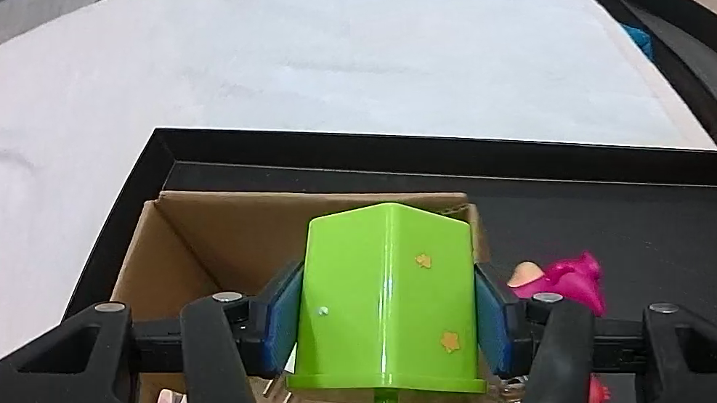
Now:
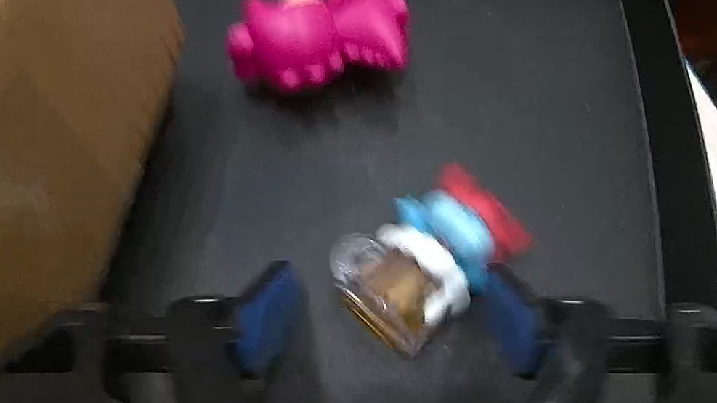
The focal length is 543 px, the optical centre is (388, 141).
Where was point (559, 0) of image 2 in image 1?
[693, 215]
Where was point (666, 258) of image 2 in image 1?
out of view
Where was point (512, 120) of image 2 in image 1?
hidden
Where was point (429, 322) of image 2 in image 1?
out of view
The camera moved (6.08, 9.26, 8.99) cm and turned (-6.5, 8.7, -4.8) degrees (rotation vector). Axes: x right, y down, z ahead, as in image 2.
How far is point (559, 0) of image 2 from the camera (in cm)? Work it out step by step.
Same point in image 1: (693, 215)
Lens distortion: too large to triangulate
Estimated depth ≈ 24.4 cm
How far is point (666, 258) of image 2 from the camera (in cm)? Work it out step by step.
Same point in image 1: out of view, so can't triangulate
Estimated depth ≈ 17.5 cm
